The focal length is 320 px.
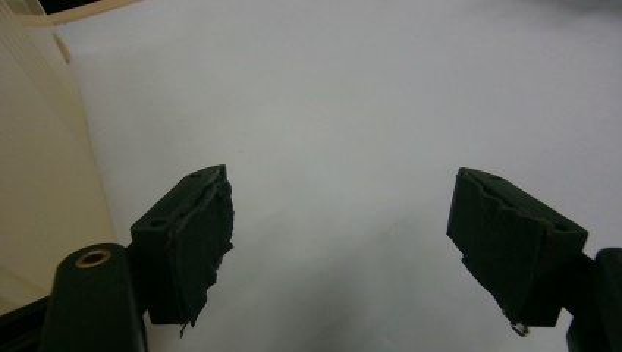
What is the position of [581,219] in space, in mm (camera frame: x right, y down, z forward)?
(145, 23, 169)

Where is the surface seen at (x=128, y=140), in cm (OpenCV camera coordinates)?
(-13.0, -2.6, 22.6)

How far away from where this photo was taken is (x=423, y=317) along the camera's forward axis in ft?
0.47

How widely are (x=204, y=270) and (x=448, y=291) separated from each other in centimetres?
11.9

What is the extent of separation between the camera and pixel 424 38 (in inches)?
11.36

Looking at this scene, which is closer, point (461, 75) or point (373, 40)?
point (461, 75)

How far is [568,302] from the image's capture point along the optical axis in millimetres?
69

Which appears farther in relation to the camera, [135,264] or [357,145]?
[357,145]

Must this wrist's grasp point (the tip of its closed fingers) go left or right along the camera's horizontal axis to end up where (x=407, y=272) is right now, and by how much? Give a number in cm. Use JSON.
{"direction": "right", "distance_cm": 3.8}

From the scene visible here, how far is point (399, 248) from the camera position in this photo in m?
0.17

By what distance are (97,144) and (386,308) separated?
0.22 meters

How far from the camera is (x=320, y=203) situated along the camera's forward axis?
7.28 inches

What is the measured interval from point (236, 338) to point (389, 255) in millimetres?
82

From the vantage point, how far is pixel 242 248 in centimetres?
16.9

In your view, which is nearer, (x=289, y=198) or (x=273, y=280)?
(x=273, y=280)

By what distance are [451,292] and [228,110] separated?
189 millimetres

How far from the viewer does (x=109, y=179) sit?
0.667 feet

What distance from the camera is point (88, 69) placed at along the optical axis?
0.940 feet

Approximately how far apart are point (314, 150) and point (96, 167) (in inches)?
5.63

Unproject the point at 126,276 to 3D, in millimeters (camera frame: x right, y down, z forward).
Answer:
(-34, 19, 59)

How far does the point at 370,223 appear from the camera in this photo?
0.573ft

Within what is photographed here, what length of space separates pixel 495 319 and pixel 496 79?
0.610 feet

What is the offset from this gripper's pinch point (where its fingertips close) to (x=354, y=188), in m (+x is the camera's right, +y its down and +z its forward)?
(0.016, 0.000, 0.076)

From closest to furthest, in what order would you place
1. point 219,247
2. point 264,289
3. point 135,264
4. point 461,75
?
point 135,264
point 219,247
point 264,289
point 461,75

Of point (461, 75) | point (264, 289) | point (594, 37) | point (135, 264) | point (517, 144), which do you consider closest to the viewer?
point (135, 264)

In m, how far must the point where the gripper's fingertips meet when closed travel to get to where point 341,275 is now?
0.06

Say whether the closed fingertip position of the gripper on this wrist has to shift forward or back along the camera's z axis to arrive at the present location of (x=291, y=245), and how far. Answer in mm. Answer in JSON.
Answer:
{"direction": "forward", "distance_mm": 55}
